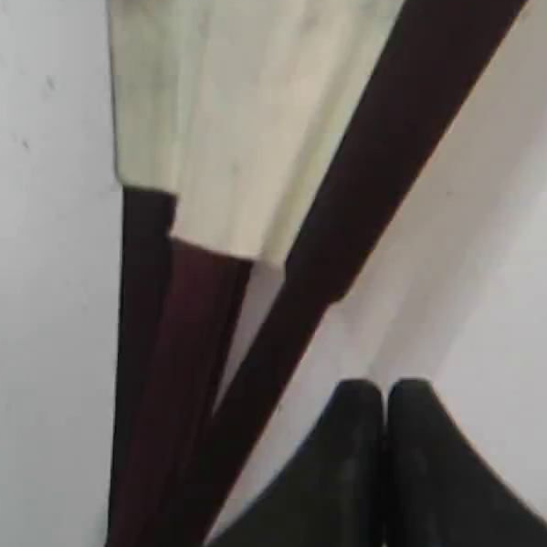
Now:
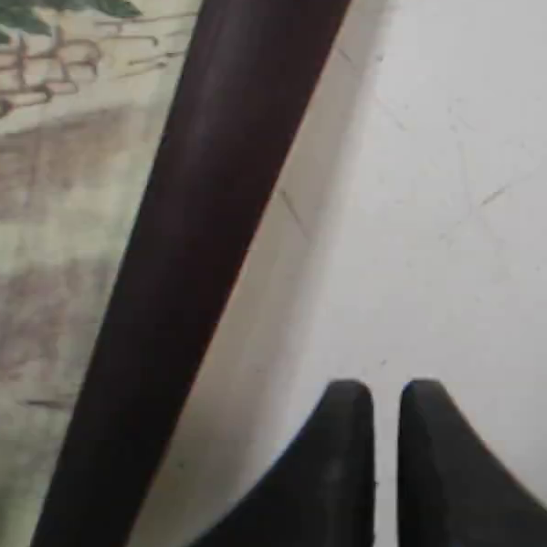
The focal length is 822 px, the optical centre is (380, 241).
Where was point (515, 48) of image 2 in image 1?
out of view
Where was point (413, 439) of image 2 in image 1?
on the gripper
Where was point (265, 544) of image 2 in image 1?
on the gripper
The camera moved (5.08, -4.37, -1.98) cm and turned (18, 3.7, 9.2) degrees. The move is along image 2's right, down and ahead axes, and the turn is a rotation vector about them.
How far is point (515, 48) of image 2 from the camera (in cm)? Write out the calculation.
Same point in image 1: out of view, so can't triangulate
Estimated depth ≈ 14.4 cm
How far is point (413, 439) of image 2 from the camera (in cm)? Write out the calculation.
Same point in image 1: it moves with the camera, so can't triangulate
Estimated depth ≈ 9.6 cm
